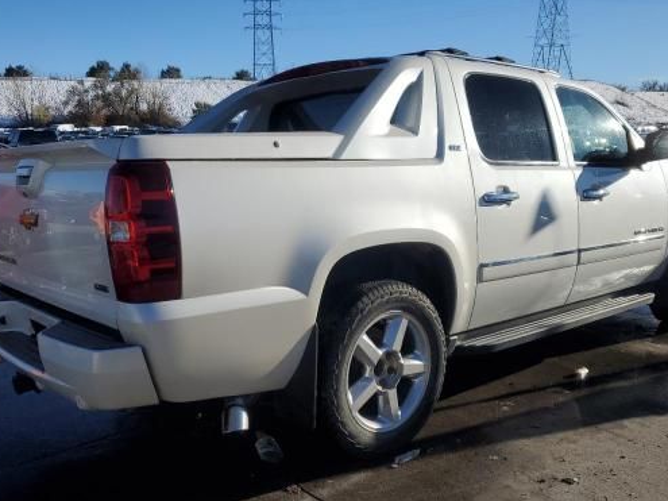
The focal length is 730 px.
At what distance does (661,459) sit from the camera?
3437mm

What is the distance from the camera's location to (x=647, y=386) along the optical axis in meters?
4.47

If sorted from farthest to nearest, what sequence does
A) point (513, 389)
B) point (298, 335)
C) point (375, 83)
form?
point (513, 389)
point (375, 83)
point (298, 335)

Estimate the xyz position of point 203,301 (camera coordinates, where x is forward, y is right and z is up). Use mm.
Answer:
(2748, -492, -193)

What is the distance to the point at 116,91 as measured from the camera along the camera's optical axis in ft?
241

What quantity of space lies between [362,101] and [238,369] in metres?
1.42

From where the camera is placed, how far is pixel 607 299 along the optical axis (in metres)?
4.88

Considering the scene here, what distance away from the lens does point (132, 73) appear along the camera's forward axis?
8077 centimetres

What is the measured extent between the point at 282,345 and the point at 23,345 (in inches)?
49.7

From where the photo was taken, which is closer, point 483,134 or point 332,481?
point 332,481

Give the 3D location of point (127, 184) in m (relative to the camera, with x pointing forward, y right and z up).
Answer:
(2.67, -0.75, 0.24)

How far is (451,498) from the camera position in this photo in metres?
3.09

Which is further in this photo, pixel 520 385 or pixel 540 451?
pixel 520 385

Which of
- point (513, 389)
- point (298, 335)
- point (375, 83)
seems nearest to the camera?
point (298, 335)

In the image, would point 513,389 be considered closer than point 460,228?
No

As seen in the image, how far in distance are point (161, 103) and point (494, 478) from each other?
247ft

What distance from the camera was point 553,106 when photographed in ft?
14.6

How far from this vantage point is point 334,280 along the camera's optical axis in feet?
11.1

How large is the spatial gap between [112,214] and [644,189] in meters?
3.68

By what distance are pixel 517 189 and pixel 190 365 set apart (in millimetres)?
2064

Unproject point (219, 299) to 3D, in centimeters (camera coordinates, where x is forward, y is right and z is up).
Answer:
(278, -44, -19)

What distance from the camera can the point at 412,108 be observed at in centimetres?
367

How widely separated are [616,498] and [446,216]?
1468 mm
